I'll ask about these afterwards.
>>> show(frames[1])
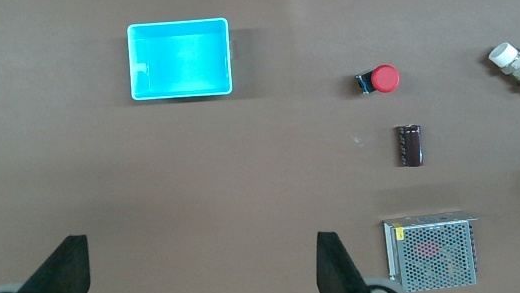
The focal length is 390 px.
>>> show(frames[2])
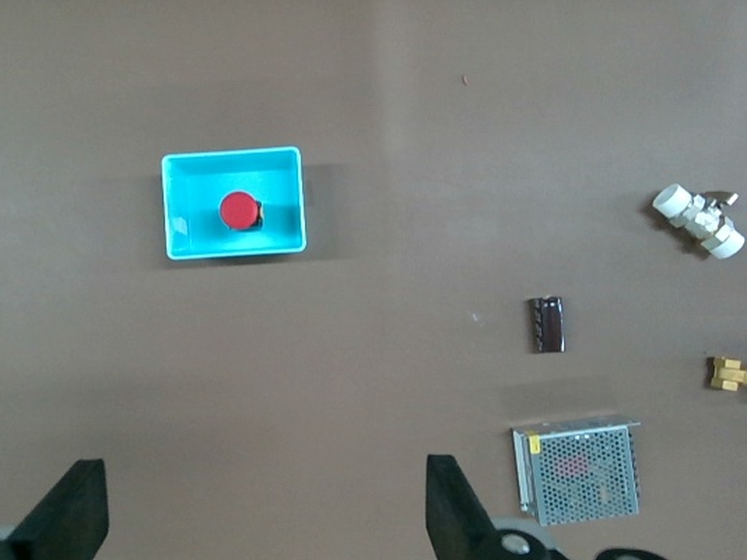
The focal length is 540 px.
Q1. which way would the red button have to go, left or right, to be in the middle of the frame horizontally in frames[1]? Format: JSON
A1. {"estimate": "left"}

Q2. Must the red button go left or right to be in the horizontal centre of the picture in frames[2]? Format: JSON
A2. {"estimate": "right"}

